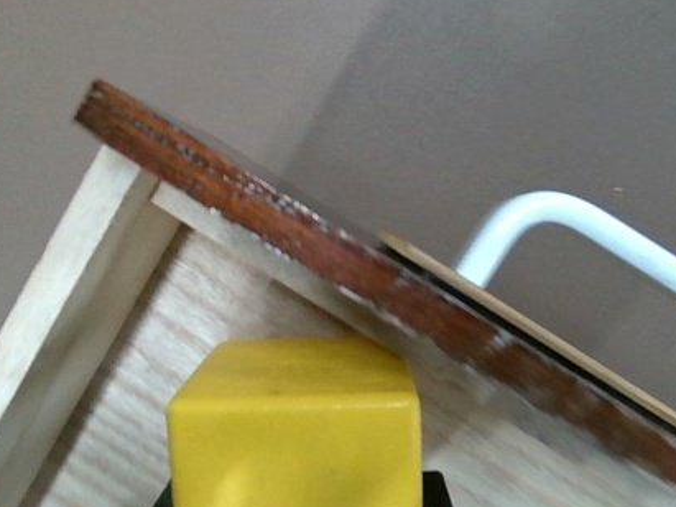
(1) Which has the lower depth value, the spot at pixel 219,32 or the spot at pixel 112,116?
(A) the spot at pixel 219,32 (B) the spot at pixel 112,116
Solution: (B)
